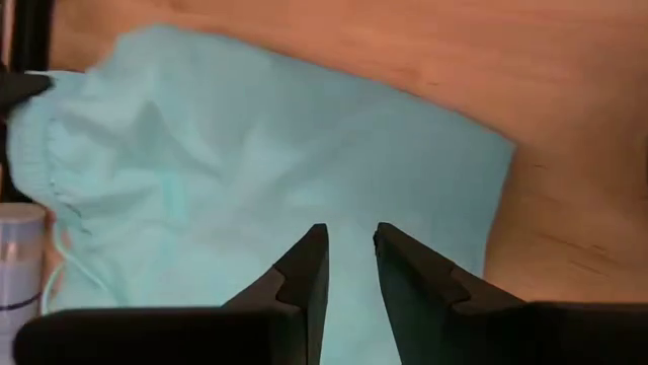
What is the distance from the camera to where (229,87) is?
23.2 centimetres

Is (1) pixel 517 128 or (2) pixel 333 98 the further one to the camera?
(2) pixel 333 98

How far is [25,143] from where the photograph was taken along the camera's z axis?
1.015ft

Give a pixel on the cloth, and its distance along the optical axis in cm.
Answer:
(254, 152), 22.5 cm

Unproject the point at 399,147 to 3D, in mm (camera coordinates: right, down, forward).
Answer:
(39, -19, 171)

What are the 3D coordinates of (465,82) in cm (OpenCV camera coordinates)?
(6.6, -4.7, 15.3)

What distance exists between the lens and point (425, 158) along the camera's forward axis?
164mm

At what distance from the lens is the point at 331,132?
0.193 metres

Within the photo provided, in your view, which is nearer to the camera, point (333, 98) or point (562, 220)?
point (562, 220)

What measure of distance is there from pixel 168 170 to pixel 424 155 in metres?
0.205

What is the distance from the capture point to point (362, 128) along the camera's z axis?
7.15 inches

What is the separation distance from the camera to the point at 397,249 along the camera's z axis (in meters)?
0.082

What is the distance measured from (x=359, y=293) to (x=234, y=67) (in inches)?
6.75

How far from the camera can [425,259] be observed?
76mm

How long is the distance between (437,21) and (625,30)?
0.071 meters

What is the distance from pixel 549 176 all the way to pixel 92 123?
330 mm

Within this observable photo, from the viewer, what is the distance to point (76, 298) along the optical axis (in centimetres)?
37.2

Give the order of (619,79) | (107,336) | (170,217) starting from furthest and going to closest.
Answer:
(170,217) > (619,79) > (107,336)
